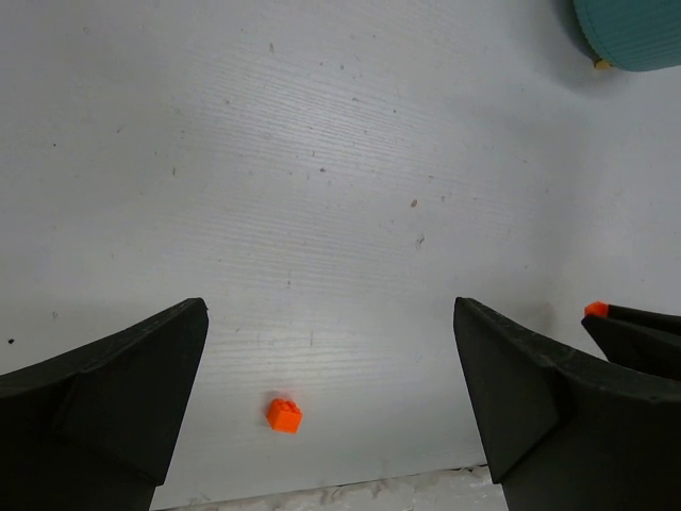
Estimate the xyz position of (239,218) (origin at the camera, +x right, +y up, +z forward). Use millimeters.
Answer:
(-59, 25, 239)

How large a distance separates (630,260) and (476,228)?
7.84 inches

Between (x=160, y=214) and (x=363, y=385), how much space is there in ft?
0.570

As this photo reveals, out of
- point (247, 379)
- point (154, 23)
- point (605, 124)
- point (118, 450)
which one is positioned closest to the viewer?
point (118, 450)

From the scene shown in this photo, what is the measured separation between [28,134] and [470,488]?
1.294 ft

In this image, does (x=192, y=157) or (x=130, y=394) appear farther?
(x=192, y=157)

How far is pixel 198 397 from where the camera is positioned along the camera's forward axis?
9.64 inches

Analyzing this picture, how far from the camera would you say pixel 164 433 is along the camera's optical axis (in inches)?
4.62

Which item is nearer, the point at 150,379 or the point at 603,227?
the point at 150,379

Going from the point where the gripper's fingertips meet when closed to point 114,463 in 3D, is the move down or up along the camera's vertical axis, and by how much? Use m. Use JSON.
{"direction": "down", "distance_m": 0.029}

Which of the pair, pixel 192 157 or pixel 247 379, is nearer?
pixel 192 157

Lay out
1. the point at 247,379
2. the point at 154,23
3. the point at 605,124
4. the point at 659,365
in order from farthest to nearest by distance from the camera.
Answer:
the point at 605,124, the point at 659,365, the point at 247,379, the point at 154,23

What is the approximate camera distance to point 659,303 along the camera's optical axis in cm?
43.2

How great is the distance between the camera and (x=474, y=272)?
31.9 centimetres

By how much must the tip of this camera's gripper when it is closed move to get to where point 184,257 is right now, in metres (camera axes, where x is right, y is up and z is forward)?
(-0.082, 0.019, 0.080)

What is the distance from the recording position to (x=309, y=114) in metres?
0.247

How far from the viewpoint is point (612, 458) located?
6.3 cm

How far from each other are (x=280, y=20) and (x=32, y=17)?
4.60 inches

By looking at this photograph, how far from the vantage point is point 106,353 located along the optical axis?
3.68 inches

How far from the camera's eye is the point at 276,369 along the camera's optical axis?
10.34 inches

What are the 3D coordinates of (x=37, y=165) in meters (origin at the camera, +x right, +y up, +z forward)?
(-0.145, 0.046, 0.196)

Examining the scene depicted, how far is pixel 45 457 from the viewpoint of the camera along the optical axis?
0.235ft

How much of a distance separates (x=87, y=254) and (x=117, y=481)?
0.492 ft

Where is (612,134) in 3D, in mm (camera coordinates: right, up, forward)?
(236, 111, 361)

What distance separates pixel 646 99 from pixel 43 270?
0.480 meters

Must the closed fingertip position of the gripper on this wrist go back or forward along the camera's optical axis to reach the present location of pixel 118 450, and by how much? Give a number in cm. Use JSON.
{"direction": "back", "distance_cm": 5.5}

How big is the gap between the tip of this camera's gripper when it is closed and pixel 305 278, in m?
0.114
